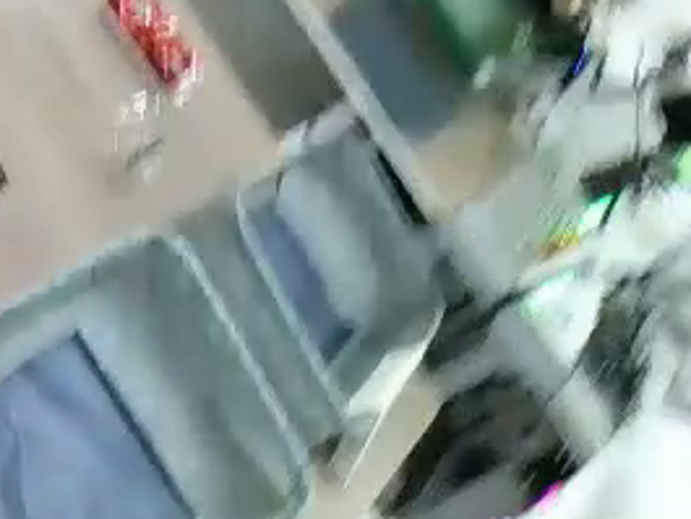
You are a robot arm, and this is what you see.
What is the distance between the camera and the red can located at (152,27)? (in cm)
90.6 cm
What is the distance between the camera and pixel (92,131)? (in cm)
81.1 cm
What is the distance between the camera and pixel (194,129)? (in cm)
95.3 cm
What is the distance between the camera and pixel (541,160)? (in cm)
266.3 cm
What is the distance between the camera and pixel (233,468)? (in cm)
66.5 cm
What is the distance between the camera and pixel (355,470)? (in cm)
86.1 cm
